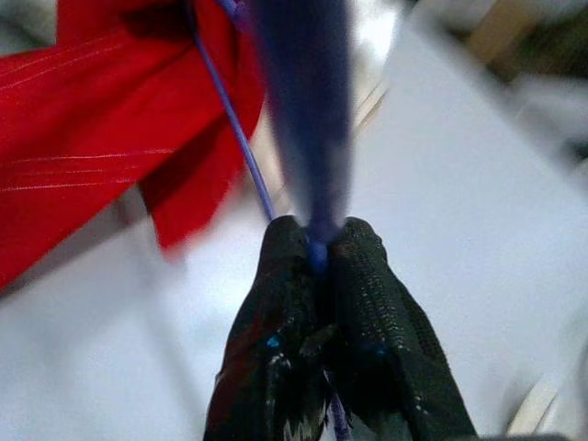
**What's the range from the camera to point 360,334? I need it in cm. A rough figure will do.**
6 cm

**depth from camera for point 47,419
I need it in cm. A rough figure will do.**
16 cm

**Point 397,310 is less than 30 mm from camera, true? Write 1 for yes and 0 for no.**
0

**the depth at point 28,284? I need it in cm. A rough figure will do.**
18 cm

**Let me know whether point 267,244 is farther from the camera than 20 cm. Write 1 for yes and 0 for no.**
0

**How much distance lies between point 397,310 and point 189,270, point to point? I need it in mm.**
172 mm

